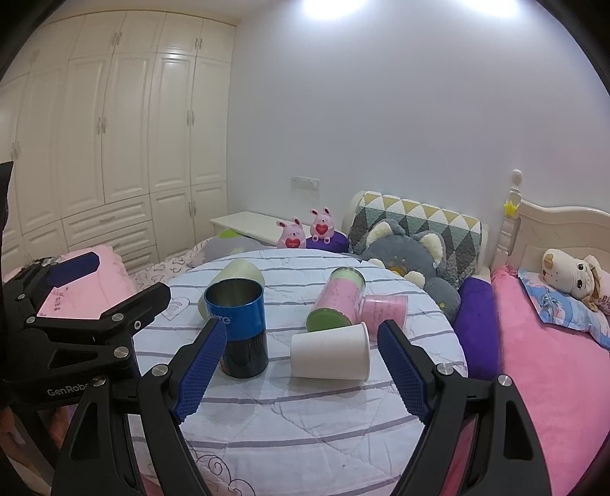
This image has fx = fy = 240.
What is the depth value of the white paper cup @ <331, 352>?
0.237m
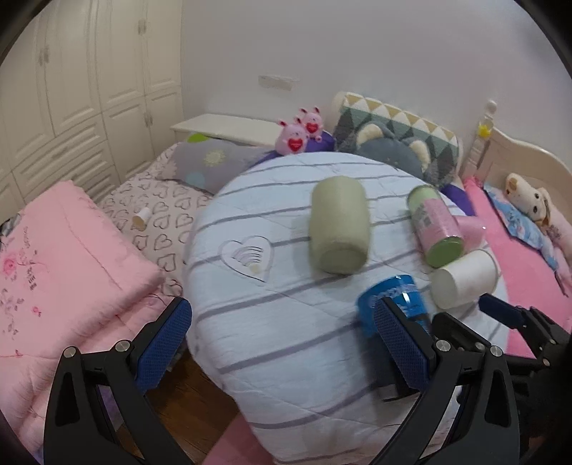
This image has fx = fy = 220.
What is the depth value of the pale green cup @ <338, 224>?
0.223m
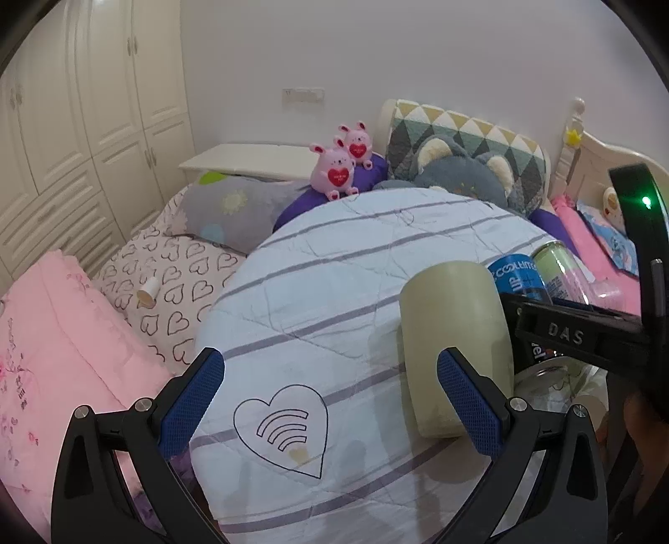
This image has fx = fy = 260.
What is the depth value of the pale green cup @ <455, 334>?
0.133m
